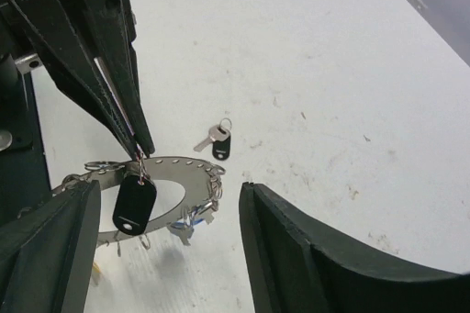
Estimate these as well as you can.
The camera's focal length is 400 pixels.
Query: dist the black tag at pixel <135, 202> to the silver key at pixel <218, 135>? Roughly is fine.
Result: Just about 12 in.
